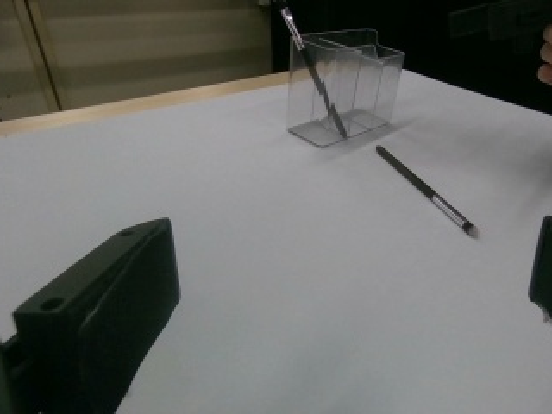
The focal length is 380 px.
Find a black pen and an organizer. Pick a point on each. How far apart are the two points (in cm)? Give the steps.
Black pen: pixel (407, 175), depth ~ 36.0 cm
Organizer: pixel (357, 64), depth ~ 37.1 cm
Offset across the image ~ 12.0 cm
Depth offset = 37.1 - 36.0 = 1.1 cm
Straight-line distance = sqrt(offset across the image**2 + depth offset**2) = sqrt(12.0**2 + 1.1**2) = 12.1 cm
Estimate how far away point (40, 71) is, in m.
1.226
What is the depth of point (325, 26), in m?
1.332
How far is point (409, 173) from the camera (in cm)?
36.0
